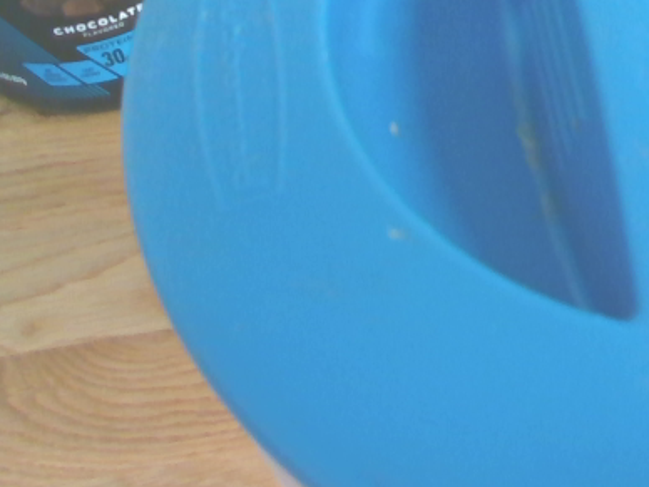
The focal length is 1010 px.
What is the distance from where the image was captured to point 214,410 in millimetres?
355

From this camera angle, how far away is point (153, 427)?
0.355 meters

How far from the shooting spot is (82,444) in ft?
1.163

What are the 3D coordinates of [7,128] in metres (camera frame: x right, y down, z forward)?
(-0.127, -0.046, 0.423)

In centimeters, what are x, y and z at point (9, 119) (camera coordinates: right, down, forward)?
(-12.7, -5.0, 42.5)

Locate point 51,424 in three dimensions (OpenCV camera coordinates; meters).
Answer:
(-0.094, 0.063, 0.359)

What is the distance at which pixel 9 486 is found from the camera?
350mm

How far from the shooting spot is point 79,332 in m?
0.376

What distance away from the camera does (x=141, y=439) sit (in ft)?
1.159

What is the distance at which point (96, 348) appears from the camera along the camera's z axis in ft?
1.219

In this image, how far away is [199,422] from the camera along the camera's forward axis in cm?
35.4

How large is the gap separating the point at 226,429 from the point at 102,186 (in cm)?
11.4

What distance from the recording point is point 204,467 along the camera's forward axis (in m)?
0.346

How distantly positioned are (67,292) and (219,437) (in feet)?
0.273
